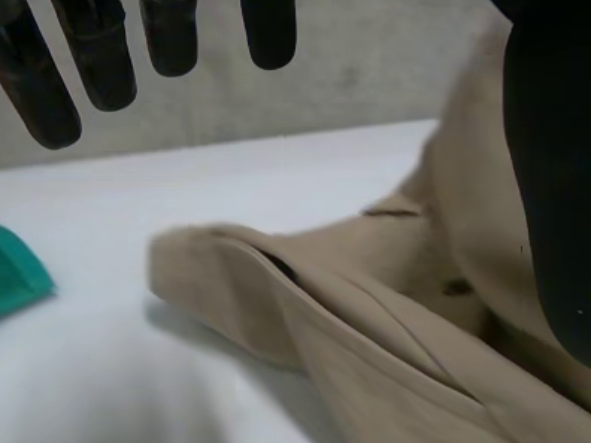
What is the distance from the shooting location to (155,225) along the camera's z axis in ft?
1.546

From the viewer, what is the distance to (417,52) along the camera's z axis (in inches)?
32.61

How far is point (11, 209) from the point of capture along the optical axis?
0.532 meters

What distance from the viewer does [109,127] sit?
0.719m

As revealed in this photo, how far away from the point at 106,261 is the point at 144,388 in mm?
158

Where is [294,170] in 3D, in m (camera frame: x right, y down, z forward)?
(-0.001, -0.052, 0.623)

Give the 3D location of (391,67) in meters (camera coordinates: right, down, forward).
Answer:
(0.131, -0.208, 0.823)

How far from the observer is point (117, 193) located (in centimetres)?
56.6

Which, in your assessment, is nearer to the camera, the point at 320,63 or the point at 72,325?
the point at 72,325

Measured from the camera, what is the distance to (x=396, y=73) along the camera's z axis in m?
0.827

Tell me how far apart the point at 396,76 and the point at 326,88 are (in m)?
0.105

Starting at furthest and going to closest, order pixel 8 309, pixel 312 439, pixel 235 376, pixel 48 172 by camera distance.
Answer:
pixel 48 172
pixel 8 309
pixel 235 376
pixel 312 439

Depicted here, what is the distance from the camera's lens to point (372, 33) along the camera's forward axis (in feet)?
2.617

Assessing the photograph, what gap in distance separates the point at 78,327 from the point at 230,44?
0.502 metres

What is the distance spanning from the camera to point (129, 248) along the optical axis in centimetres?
42.9

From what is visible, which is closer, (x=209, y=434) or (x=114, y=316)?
(x=209, y=434)

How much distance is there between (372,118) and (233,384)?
2.042 ft
